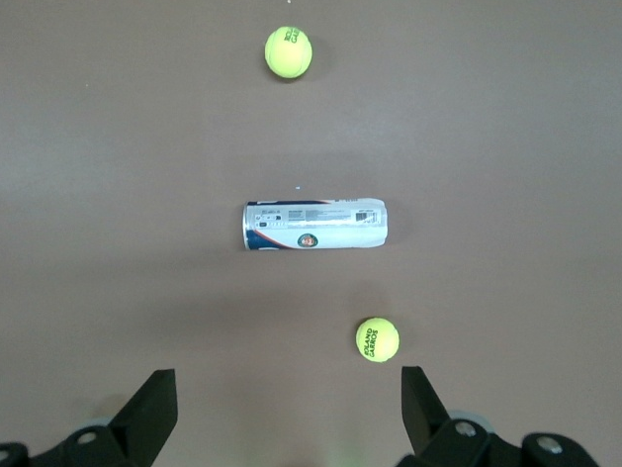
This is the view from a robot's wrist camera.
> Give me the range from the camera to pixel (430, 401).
12.0 cm
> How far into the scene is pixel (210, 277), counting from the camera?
63.9 cm
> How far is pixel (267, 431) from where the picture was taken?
67.8 cm
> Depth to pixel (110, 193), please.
62.0 cm
